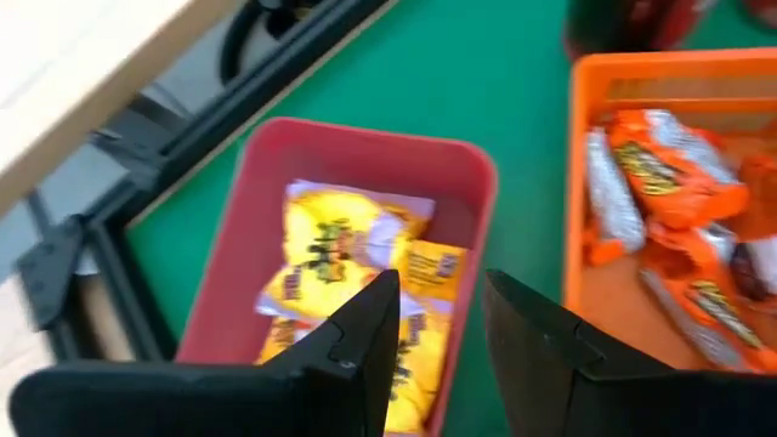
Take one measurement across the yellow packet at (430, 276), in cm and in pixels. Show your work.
Physical span ≈ 2.7 cm
Endpoints: (427, 296), (436, 242)
Span in the image = √((436 − 427)² + (296 − 242)²) = 55 px
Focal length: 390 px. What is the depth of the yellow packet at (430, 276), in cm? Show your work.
Depth = focal length × physical span / span in the image = 390 × 2.7 / 55 = 19.1 cm
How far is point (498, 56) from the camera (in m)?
0.25
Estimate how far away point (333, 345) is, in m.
0.06
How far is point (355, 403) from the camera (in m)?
0.05
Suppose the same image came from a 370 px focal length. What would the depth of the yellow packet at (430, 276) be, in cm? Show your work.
Depth = focal length × physical span / span in the image = 370 × 2.7 / 55 = 18.2 cm
